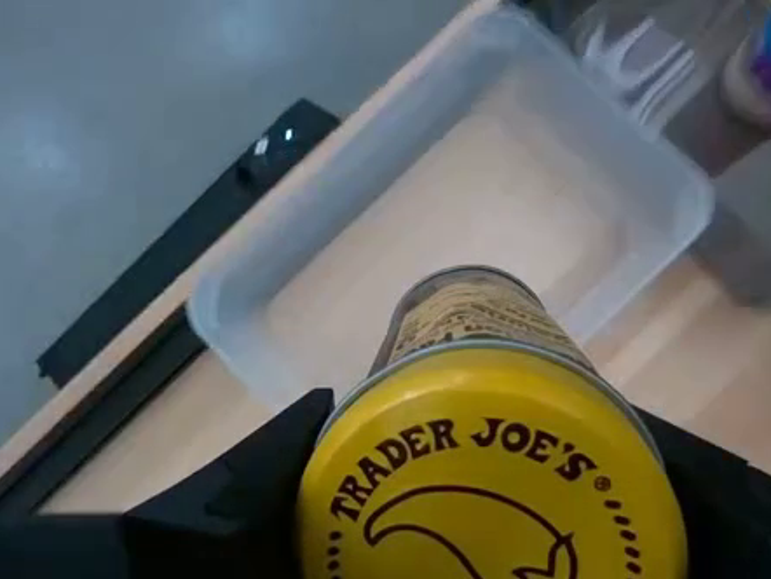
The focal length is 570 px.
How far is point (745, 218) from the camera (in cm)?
27.8
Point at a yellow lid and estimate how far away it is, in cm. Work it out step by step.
Location: (335, 506)
Edges: (300, 488), (670, 488)
Size in pixels = 670 - 300 = 370 px
Physical size ≈ 4.4 cm
Depth = focal length * physical size / size in pixels = 570 * 4.4 / 370 = 6.8 cm
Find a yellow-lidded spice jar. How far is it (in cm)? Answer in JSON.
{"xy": [484, 447], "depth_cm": 6.4}
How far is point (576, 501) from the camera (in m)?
0.064
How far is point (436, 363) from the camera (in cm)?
6.7
